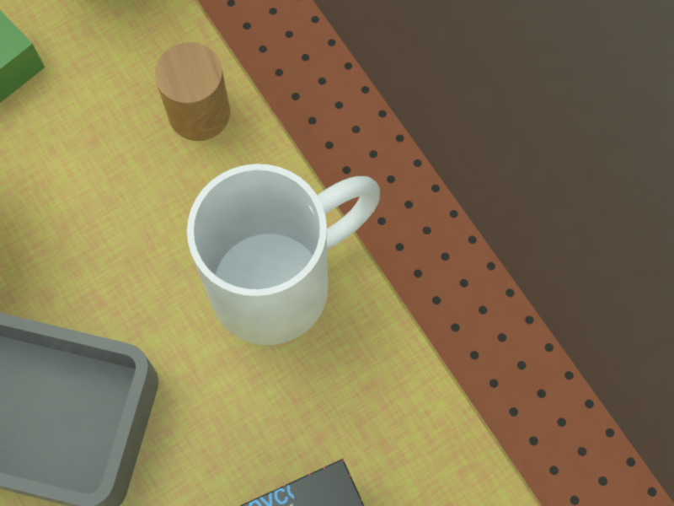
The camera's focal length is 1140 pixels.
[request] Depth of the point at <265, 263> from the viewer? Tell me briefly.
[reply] Roughly 24.5 inches.
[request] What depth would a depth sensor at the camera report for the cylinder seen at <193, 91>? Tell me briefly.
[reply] Roughly 23.8 inches from the viewpoint.
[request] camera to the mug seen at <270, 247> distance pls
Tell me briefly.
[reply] Looks like 24.6 inches.
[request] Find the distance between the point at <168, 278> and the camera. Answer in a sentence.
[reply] The depth is 24.6 inches.
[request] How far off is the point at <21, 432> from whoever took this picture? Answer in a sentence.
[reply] That's 23.4 inches.
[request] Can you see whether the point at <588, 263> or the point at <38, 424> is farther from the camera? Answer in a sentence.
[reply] The farther one is the point at <588, 263>.
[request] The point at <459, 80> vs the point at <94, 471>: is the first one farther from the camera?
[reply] Yes
